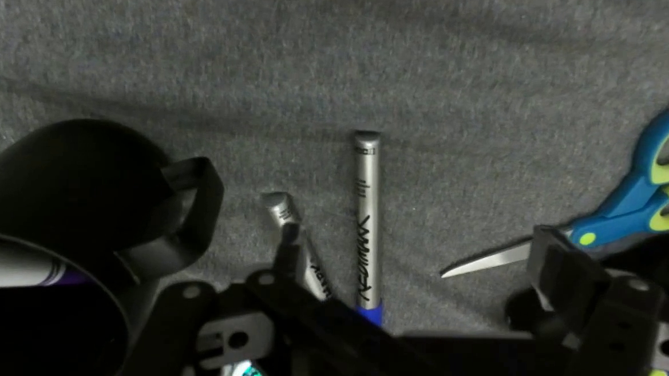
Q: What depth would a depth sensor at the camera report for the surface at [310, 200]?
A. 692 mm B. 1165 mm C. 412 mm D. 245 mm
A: D
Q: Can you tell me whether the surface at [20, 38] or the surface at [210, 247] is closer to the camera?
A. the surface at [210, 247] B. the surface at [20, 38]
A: B
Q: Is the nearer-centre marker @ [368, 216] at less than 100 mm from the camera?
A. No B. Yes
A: A
